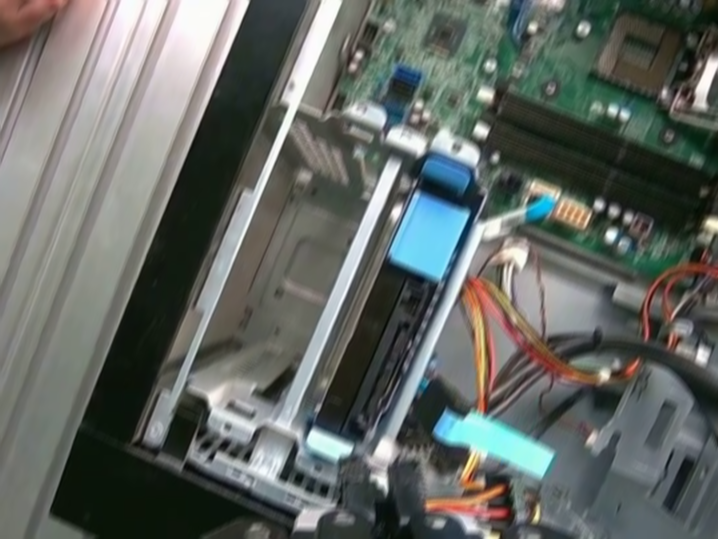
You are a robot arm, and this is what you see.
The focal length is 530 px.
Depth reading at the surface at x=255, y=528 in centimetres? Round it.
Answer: 10
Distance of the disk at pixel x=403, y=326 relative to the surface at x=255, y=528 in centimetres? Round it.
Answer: 10
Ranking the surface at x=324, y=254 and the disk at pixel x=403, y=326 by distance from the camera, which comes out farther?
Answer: surface at x=324, y=254
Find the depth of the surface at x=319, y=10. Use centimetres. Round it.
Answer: 18
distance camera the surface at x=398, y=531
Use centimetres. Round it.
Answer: 12
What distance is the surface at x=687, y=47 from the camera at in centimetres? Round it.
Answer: 32
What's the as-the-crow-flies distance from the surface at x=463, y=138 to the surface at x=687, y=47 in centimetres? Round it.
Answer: 14
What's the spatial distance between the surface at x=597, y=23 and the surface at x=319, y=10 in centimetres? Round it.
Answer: 22
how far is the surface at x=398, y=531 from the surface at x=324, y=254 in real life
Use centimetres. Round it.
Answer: 24
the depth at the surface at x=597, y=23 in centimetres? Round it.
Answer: 33
